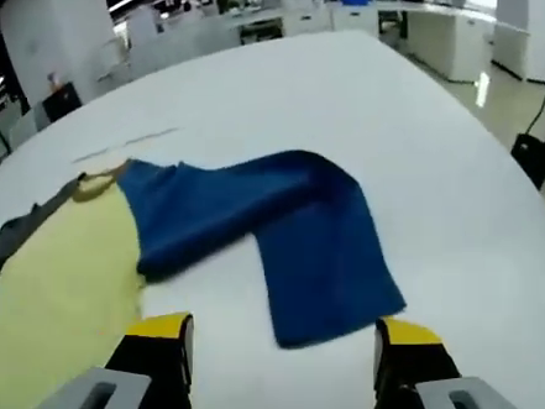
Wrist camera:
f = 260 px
Q: Tell me whether the blue sleeve at (302, 239) is closer to the camera than the point at (137, 22). Reply YES or NO.
A: YES
Q: Between the point at (362, 166) and the point at (87, 21), what's closest to the camera?
A: point at (362, 166)
Q: What depth would a depth sensor at the camera report for the point at (120, 85)? Give it in centimeters. Just the number.
A: 226.9
Q: Depth to the point at (270, 340), please. Give it in centimeters. Just the number.
A: 15.3
Q: What depth does the camera see the point at (160, 181) at? Give it in centimeters. Just the number.
A: 29.3
